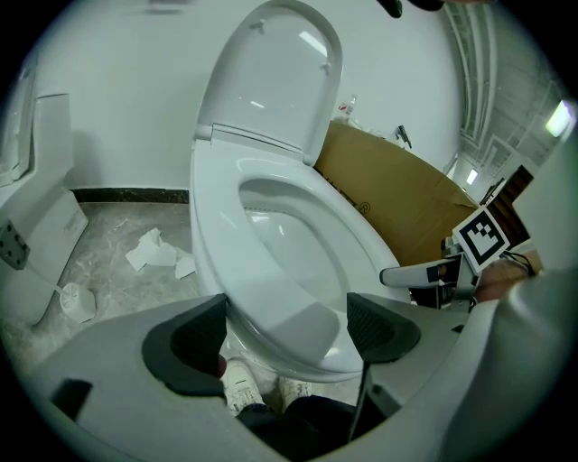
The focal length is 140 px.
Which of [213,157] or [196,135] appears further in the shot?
[196,135]

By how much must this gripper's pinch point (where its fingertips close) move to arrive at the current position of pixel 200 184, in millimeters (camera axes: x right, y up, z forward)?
(-98, 100, 13)

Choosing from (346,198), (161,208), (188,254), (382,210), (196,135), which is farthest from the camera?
(161,208)

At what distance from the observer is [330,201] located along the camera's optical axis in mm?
328

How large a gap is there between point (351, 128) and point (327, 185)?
8.69 inches

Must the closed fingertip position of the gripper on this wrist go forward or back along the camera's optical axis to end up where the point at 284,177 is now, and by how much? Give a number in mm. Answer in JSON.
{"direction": "forward", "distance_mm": 213}

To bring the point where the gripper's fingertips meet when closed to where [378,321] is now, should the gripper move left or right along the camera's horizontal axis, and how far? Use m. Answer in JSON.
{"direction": "right", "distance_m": 0.034}

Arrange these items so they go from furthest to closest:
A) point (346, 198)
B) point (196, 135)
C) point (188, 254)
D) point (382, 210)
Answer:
point (188, 254), point (346, 198), point (382, 210), point (196, 135)

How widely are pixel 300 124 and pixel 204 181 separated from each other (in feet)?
1.38

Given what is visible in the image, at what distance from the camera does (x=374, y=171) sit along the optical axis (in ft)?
1.05

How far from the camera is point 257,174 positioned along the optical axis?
274mm

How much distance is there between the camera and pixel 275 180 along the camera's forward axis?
0.32 metres

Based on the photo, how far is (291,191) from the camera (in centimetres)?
36.1

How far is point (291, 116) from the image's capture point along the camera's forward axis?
36.1 centimetres

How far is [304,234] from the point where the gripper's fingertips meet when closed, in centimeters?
31.4

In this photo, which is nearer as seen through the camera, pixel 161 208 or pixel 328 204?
pixel 328 204

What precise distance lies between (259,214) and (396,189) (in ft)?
1.25

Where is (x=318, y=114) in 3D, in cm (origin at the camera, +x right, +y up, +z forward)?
(10.3, 40.0, 38.4)

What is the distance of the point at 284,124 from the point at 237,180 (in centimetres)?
35.4

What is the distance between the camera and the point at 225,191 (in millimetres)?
131

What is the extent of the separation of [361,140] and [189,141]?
0.69m

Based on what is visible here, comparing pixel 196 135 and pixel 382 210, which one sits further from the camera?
pixel 382 210

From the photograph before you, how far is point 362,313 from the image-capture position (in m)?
0.06

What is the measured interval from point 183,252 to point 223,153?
0.43 meters

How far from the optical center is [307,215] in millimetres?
403

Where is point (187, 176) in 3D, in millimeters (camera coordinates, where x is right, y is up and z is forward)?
(-512, 271, 576)

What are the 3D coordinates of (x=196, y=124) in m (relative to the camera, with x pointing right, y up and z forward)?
(-0.211, 0.241, 0.233)
